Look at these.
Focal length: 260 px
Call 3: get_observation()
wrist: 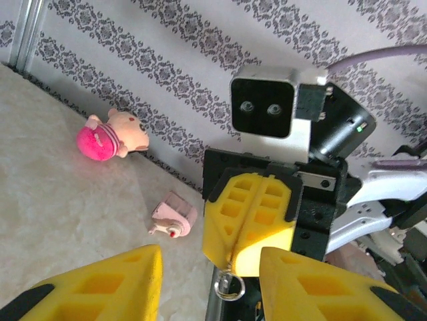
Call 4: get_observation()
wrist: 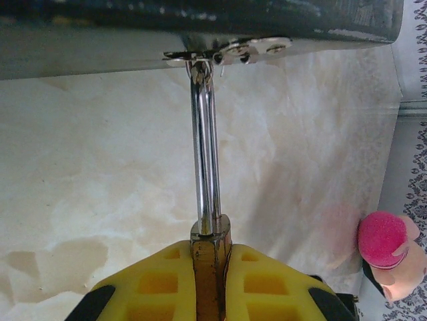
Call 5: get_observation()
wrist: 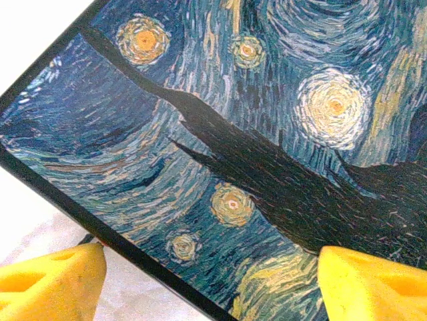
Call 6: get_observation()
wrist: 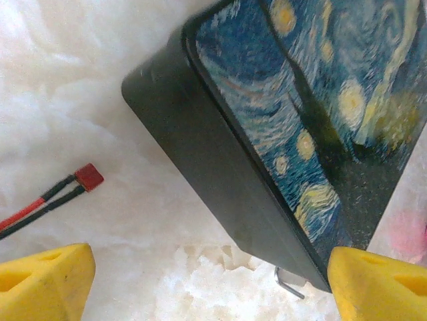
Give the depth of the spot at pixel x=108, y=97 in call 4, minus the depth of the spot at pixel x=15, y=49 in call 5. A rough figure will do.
-4 centimeters

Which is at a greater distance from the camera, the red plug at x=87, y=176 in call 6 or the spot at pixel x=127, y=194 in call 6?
the spot at pixel x=127, y=194 in call 6

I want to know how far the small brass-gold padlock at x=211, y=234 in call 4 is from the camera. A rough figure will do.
8 centimeters

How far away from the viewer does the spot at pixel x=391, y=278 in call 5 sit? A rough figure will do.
7 centimeters

